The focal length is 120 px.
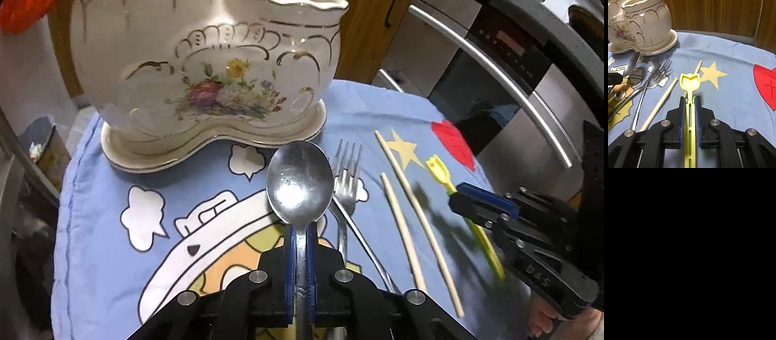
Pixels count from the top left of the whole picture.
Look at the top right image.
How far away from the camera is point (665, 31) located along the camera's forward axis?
0.651ft

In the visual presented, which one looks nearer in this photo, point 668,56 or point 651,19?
point 651,19

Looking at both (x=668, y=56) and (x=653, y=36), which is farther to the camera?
(x=668, y=56)

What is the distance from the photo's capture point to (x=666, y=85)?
18.7 centimetres

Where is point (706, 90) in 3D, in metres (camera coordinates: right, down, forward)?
(0.021, 0.009, 0.175)

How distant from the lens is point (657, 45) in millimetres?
207

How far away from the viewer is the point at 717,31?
1.018 metres

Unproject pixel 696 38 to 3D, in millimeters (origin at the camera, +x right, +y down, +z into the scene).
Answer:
(10, -103, 252)

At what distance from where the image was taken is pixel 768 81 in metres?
0.169

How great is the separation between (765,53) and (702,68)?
14.7 centimetres

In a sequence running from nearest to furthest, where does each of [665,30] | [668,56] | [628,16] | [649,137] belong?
[649,137] < [628,16] < [665,30] < [668,56]

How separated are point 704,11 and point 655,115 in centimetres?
99.7

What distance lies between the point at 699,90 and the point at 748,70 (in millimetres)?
93

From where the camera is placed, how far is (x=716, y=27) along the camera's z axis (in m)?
0.978

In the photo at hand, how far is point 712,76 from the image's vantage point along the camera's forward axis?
188mm

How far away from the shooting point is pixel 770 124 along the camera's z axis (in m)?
0.129

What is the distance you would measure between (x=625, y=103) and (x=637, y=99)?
2.3 cm

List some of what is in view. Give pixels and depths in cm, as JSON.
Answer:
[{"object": "holder", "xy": [644, 22], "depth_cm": 16.0}, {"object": "spoon", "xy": [632, 64], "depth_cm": 17.5}, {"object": "yellow plastic utensil", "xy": [690, 80], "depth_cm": 14.7}, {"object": "blue cartoon cloth", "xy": [738, 68], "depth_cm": 19.1}, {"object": "fork", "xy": [659, 74], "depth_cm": 20.0}]
